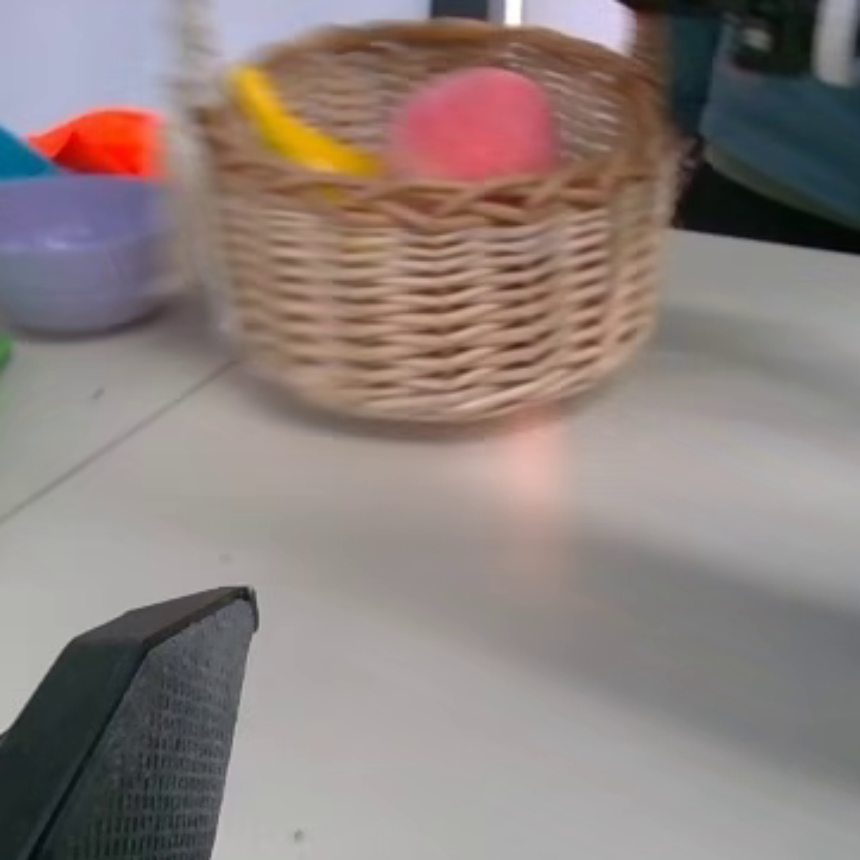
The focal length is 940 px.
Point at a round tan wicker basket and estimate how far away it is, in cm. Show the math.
Location: (393, 300)
Opposite edges: (203, 188), (659, 252)
Span in the image = sqrt((659 - 203)**2 + (252 - 188)**2) = 460 px
True span ~ 18.5 cm
Depth = focal length * true span / span in the image = 940 * 18.5 / 460 = 37.8 cm
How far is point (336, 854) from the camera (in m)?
0.225
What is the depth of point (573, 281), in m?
0.373
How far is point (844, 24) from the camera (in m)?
0.293
